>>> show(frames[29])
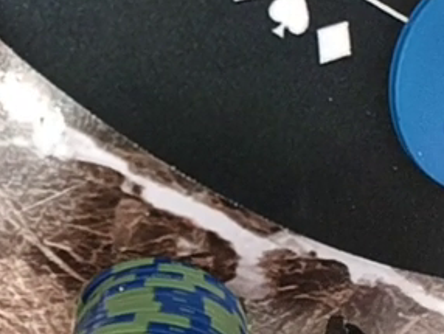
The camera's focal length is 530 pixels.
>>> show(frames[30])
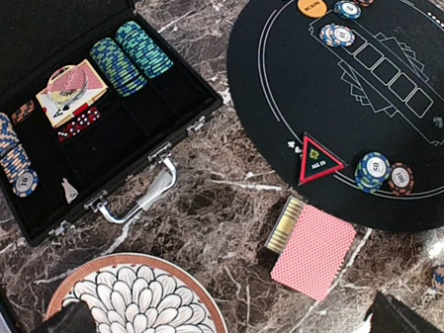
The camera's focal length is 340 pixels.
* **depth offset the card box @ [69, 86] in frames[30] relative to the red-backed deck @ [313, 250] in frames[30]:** 70 millimetres.
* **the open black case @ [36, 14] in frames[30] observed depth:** 368 millimetres.
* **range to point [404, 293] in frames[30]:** 361 millimetres.
